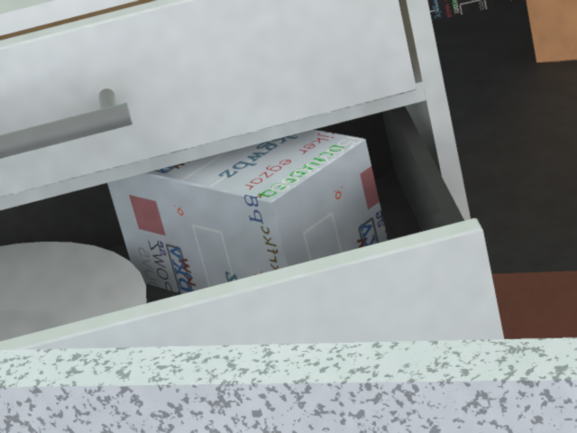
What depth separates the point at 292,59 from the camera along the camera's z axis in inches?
33.54

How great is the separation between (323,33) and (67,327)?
7.87 inches

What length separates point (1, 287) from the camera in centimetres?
94.9

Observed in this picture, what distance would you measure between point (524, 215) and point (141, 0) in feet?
6.636

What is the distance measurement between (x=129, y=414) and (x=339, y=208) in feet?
1.218

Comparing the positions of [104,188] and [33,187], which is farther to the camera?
[104,188]

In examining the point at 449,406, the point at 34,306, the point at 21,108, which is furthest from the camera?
the point at 34,306

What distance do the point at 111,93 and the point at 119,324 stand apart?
5.53 inches

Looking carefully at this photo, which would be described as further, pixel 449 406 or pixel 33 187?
pixel 33 187

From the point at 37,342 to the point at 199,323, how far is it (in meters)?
0.070

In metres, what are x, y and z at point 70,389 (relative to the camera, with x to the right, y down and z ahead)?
(-0.063, 0.050, 0.503)

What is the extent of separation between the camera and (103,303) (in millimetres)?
902

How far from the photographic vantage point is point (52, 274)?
3.090 ft

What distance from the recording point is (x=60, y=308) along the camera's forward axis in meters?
0.921

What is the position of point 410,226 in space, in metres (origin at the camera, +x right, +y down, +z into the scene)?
(0.065, 0.006, 0.929)

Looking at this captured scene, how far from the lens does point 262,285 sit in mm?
751

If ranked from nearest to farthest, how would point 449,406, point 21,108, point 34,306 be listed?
point 449,406 → point 21,108 → point 34,306

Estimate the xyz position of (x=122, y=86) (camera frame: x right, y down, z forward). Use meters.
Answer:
(-0.081, -0.063, 0.846)

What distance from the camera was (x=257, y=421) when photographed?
48.8 centimetres

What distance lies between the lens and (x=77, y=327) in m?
0.753

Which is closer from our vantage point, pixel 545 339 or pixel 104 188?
pixel 545 339

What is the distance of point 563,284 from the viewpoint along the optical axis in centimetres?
121.7

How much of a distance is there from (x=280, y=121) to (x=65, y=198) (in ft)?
0.541
